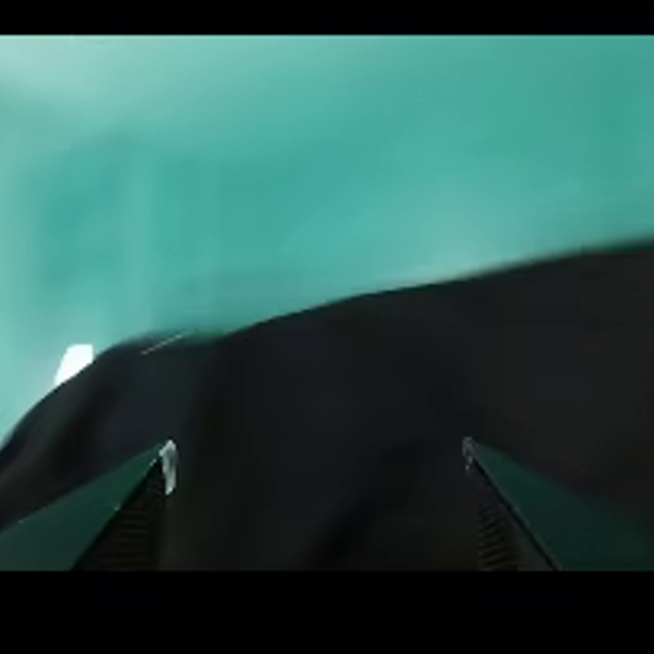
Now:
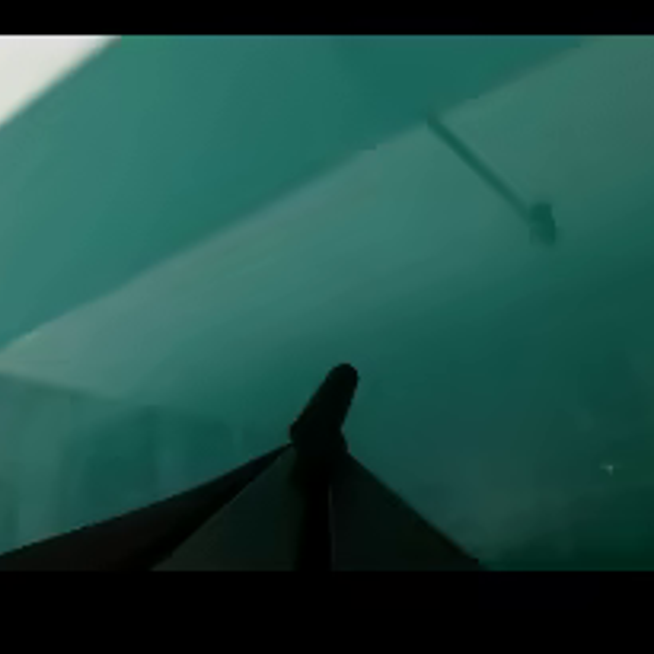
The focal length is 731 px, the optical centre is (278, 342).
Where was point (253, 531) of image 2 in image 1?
on the gripper
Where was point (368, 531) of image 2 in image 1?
on the gripper
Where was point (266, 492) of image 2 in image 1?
on the gripper
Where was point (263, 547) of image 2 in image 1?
on the gripper
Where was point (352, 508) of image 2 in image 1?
on the gripper
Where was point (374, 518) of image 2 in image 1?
on the gripper
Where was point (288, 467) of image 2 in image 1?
on the gripper
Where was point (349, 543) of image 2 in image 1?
on the gripper
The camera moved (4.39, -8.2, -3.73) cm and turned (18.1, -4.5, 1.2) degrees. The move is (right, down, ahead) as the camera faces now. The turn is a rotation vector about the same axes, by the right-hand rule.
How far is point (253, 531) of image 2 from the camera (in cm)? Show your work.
Same point in image 1: it moves with the camera, so can't triangulate
Estimated depth ~ 11.7 cm
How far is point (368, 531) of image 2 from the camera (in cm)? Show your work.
Same point in image 1: it moves with the camera, so can't triangulate
Estimated depth ~ 11.6 cm
